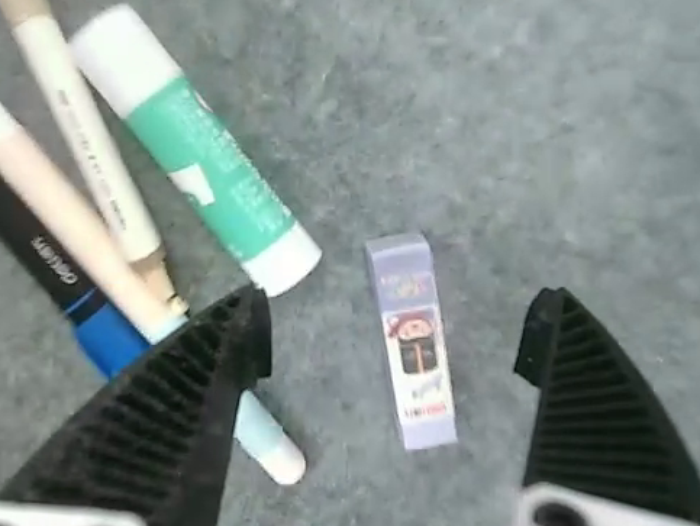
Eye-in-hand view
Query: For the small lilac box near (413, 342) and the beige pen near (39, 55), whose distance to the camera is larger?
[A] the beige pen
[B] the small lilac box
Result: B
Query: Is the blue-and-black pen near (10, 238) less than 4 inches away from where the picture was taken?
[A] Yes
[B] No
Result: B
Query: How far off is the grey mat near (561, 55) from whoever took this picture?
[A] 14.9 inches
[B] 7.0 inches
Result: B
